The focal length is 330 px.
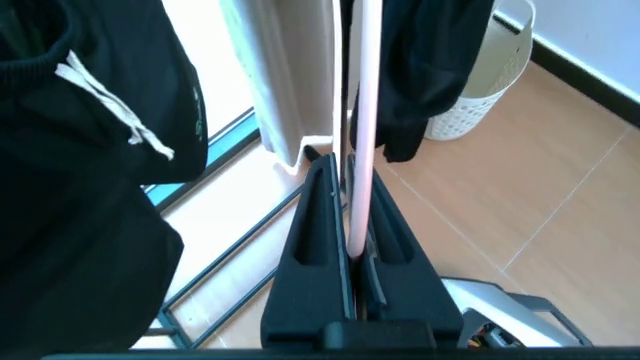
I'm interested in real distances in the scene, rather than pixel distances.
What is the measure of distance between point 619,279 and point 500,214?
38.4 cm

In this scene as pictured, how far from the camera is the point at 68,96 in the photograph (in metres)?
0.271

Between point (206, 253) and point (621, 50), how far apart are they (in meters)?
1.593

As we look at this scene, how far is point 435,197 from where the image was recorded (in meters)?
1.179

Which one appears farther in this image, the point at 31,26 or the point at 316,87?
the point at 316,87

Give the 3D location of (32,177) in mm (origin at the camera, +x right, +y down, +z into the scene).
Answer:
(-238, -2, 268)

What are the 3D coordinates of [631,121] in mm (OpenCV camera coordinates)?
(1166, -217, 1195)

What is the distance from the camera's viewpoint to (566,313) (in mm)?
991

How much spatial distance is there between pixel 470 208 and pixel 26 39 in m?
1.204

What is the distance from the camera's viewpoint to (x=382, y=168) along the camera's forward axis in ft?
4.083

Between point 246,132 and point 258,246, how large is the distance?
1.475 ft

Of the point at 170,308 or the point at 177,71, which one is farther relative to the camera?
the point at 170,308

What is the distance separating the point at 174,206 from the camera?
1245mm

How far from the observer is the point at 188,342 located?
103.6 cm

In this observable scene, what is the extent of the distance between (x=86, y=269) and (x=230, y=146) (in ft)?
3.075

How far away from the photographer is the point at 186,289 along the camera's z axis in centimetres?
109.8

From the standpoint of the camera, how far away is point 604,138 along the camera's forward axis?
3.958 feet

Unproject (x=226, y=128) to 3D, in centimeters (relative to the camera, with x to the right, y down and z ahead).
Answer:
(-36.1, -20.5, 129.2)

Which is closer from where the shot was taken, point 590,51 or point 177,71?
point 177,71

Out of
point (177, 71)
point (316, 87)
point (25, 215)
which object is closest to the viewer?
point (25, 215)

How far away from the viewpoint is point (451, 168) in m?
1.220

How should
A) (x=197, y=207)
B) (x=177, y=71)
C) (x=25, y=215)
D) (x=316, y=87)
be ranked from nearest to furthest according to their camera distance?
1. (x=25, y=215)
2. (x=177, y=71)
3. (x=316, y=87)
4. (x=197, y=207)

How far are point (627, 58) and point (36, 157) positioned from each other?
1.583 meters
